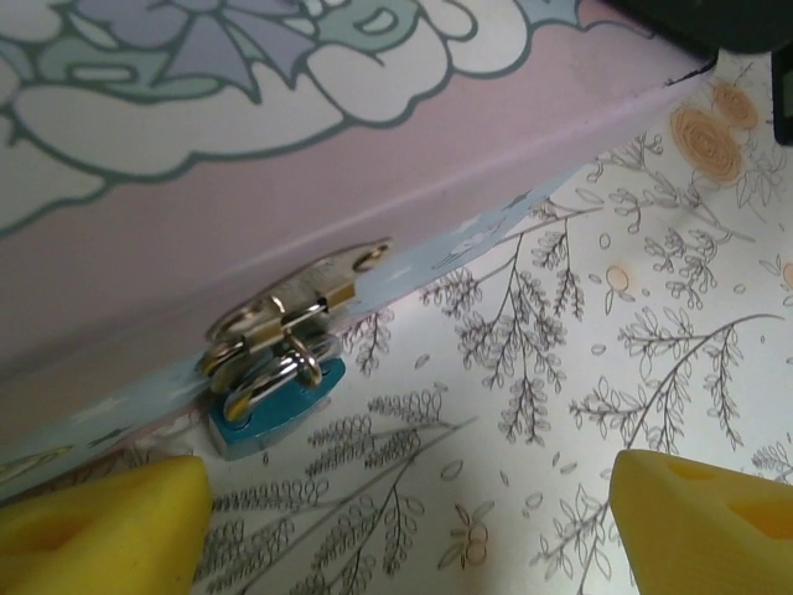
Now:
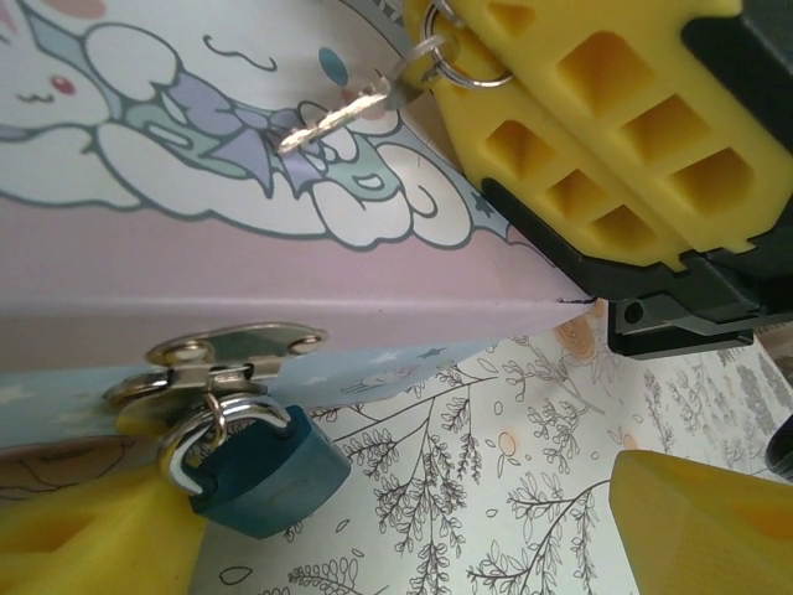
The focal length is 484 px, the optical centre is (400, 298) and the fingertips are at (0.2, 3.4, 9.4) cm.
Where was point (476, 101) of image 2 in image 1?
out of view
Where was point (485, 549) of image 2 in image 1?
[591, 385]
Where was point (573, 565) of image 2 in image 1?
[706, 403]
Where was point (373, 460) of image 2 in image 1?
[452, 299]
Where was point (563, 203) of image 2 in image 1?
out of view
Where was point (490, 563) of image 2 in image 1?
[597, 399]
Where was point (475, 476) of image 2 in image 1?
[576, 313]
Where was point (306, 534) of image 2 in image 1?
[384, 369]
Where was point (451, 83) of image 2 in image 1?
out of view
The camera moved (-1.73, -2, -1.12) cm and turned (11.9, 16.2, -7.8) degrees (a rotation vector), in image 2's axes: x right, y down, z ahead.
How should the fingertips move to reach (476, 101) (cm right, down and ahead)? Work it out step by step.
Match in image 1: out of view, so can't triangulate
Depth ~ 7.7 cm
Right of the camera = (x - centre x) * depth / focal length = (476 - 400) * 7.7 / 484 = 1.2 cm
Down from the camera = (y - centre y) * depth / focal length = (101 - 298) * 7.7 / 484 = -3.1 cm
Offset = (right, down, depth) - fingertips = (1.2, -3.1, 7.7) - (0.2, 3.4, 9.4) = (1.0, -6.5, -1.7) cm
Between the fingers? no
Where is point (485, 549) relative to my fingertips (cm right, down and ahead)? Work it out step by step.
Match in image 1: (591, 385)
Lens distortion: small
Without the rotation = (591, 385) rotated by (-11.9, -16.2, 7.8) degrees = (432, 502)
Parallax in x = 432 - 485 = -53 px
Pixels from centre = 432 - 400 = 32 px
Depth = (focal length * move right - pixels from centre * move ahead) / parallax = (484 * (-1.73) - 32 * (-1.12)) / (-53) = (-837.32 - (-35.84)) / (-53) = -801.48 / (-53) = 15.1 cm
Right of the camera = (x - centre x) * depth / focal length = (485 - 400) * 15.1 / 484 = 2.7 cm
Down from the camera = (y - centre y) * depth / focal length = (549 - 298) * 15.1 / 484 = 7.8 cm
Offset = (right, down, depth) - fingertips = (2.7, 7.8, 15.1) - (0.2, 3.4, 9.4) = (2.5, 4.4, 5.7) cm
Between the fingers? no
